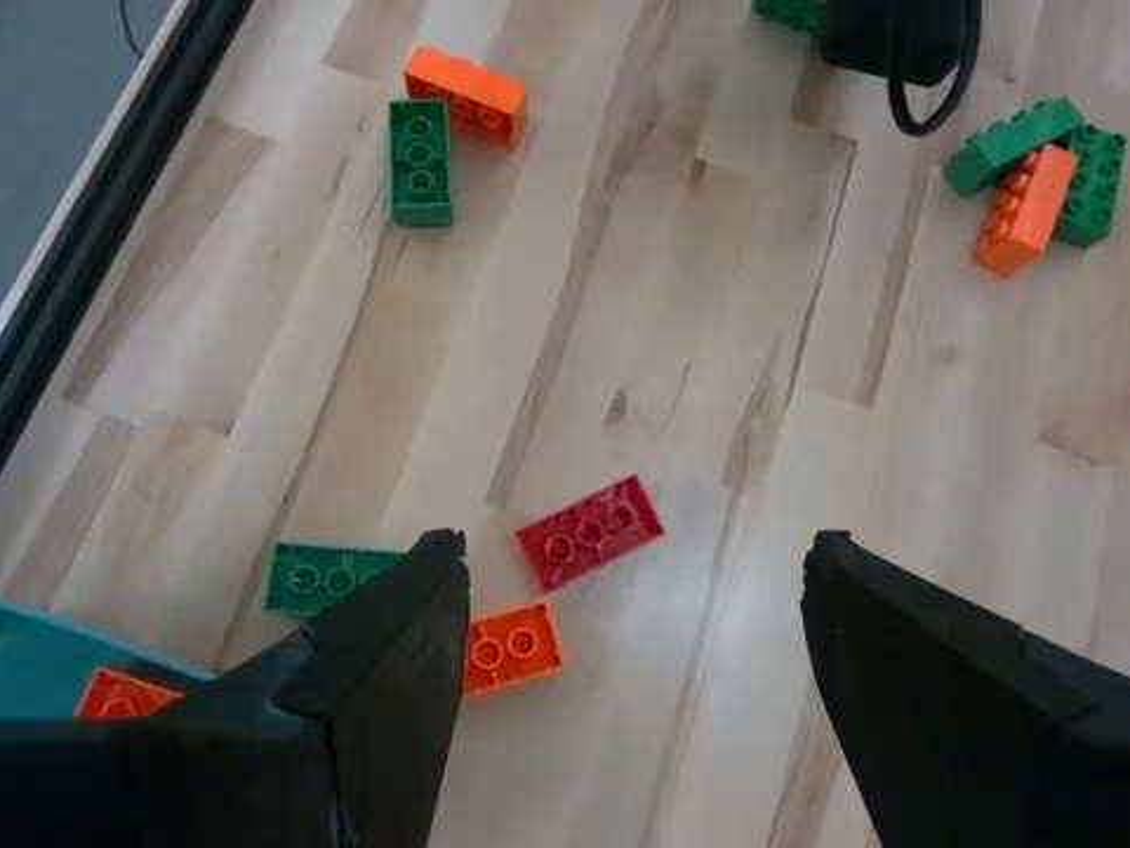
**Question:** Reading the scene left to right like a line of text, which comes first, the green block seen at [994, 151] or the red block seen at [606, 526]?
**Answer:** The red block.

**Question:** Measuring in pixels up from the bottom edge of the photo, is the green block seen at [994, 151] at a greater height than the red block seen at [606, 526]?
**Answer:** Yes.

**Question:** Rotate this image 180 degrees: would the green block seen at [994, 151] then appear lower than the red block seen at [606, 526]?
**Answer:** Yes.

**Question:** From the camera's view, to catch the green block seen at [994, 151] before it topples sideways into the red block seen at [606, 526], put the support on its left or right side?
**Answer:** Left.

